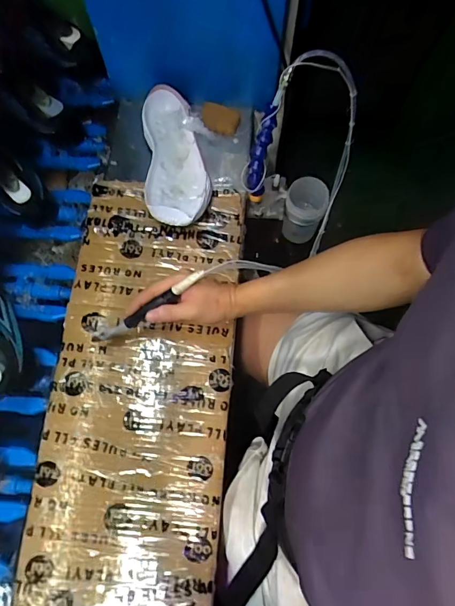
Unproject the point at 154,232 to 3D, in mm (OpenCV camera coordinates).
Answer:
(-112, -108, 662)

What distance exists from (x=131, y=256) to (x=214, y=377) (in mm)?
223

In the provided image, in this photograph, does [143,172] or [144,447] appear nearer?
[144,447]

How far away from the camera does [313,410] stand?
0.465 m

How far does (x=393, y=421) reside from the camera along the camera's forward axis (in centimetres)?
30.8

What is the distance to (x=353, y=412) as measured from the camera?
37.7 centimetres

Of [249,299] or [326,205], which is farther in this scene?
[326,205]

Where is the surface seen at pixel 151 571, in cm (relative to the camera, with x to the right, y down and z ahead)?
(-9.1, 32.1, 51.4)

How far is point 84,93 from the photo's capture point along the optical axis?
0.814m

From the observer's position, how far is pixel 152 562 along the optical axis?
517 millimetres

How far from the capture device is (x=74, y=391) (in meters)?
0.580

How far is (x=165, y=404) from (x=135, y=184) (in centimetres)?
35.0

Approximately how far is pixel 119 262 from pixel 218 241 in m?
0.153

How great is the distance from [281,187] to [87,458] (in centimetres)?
52.9

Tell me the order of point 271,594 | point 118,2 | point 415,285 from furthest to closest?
point 118,2 → point 271,594 → point 415,285

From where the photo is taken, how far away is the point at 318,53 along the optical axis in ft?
1.891

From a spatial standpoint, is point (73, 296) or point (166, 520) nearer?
point (166, 520)

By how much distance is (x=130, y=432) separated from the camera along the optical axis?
1.861 feet

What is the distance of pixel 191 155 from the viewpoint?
69.0 cm

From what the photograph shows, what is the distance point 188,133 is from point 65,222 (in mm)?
249

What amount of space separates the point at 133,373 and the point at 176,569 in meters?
0.247

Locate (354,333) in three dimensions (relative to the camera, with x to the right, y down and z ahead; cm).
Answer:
(18.2, 4.4, 61.5)

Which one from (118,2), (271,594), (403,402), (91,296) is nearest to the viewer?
(403,402)
